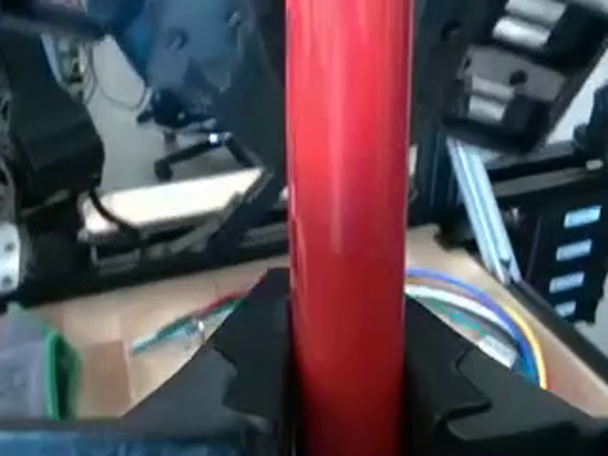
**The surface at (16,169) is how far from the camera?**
45.0 centimetres

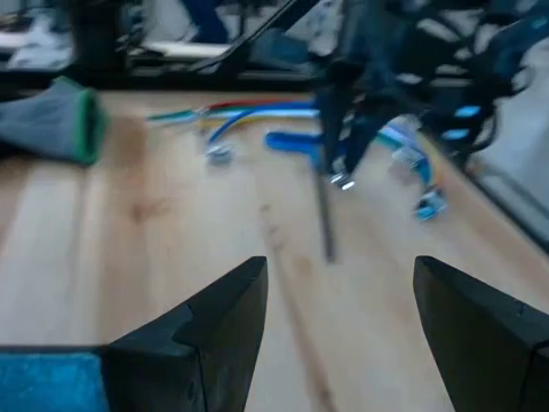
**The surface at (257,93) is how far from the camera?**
48.6 centimetres

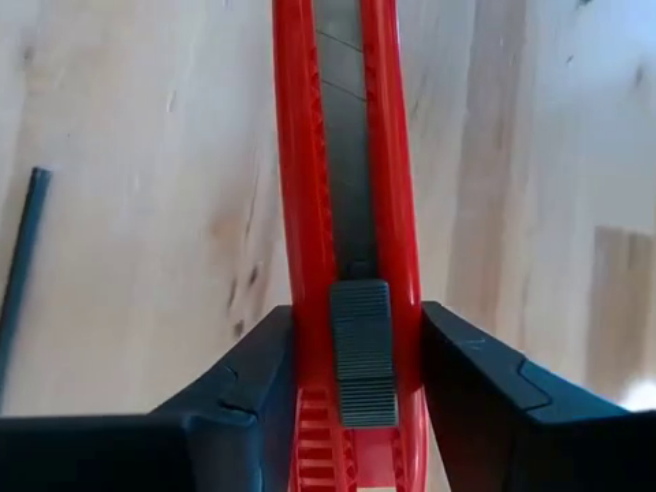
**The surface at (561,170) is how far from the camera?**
22.9 centimetres

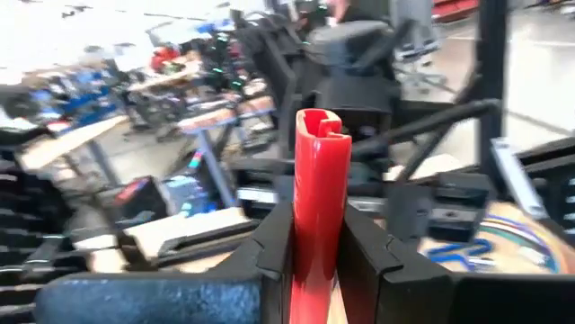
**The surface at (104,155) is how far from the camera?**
368.8 centimetres

